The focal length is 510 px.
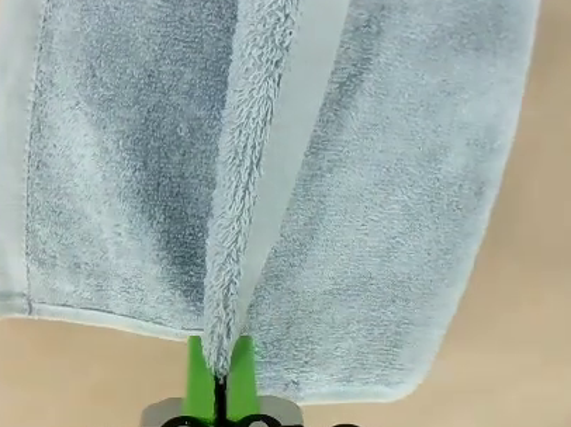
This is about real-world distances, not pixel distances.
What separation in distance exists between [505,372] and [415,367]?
6.1 cm

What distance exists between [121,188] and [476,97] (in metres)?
0.139

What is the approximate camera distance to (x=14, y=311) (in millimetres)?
185

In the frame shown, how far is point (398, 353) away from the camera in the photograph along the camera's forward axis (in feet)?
0.727

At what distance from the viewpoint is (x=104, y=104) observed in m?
0.164

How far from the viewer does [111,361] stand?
202 mm

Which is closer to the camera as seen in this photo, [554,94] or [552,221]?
[554,94]

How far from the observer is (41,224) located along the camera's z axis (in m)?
0.175

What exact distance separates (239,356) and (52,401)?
126mm

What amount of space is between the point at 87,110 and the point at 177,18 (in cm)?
4.4

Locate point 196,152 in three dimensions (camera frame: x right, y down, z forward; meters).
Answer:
(-0.031, -0.022, 0.177)

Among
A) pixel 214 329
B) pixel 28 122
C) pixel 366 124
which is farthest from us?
pixel 366 124

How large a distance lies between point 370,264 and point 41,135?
0.134 m

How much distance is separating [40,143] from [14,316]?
0.246 feet

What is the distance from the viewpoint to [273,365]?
208mm

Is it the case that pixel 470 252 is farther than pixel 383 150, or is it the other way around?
pixel 470 252

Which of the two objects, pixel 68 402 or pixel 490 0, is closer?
pixel 490 0

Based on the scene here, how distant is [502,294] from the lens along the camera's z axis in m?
0.227

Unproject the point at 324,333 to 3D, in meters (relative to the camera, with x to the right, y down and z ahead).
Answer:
(0.017, 0.049, 0.208)

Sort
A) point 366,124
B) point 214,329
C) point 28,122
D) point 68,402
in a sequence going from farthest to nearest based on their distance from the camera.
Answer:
1. point 68,402
2. point 366,124
3. point 28,122
4. point 214,329

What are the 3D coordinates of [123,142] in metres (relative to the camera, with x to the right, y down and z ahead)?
(-0.056, -0.025, 0.170)

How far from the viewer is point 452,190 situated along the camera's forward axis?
20.1 cm

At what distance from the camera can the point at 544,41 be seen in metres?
0.186
